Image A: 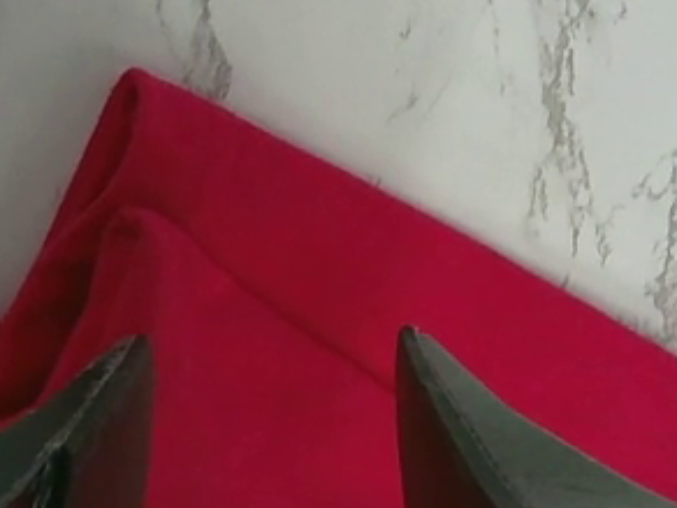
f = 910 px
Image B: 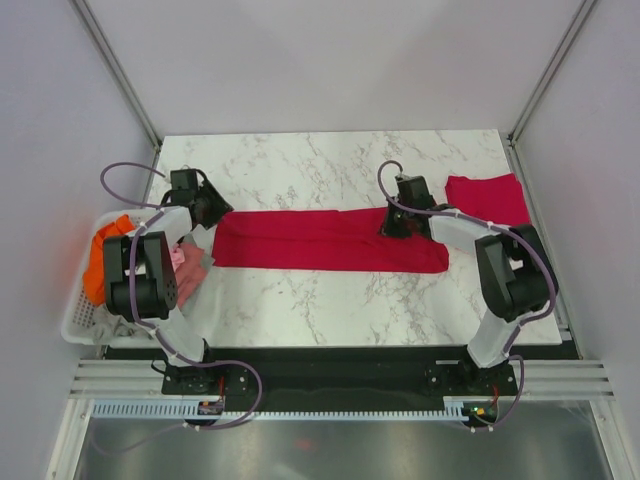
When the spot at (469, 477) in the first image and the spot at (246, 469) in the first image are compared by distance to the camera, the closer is the spot at (469, 477) in the first image.
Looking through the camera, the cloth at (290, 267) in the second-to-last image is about 0.194 metres away.
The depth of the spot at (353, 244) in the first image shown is 0.202 metres.
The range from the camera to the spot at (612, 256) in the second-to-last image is 0.254 metres.
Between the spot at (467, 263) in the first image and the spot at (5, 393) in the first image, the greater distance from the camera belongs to the spot at (467, 263) in the first image.
